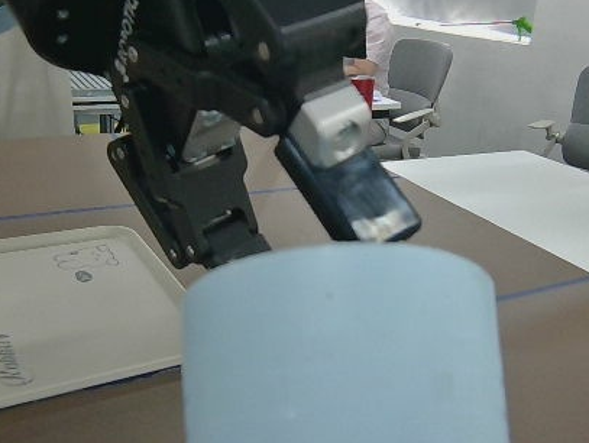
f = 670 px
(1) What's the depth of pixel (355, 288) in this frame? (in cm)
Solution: 12.1 centimeters
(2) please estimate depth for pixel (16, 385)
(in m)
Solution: 0.533 meters
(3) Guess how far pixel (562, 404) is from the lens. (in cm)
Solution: 56.3 centimeters
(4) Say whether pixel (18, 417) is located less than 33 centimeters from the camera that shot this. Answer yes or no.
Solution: no
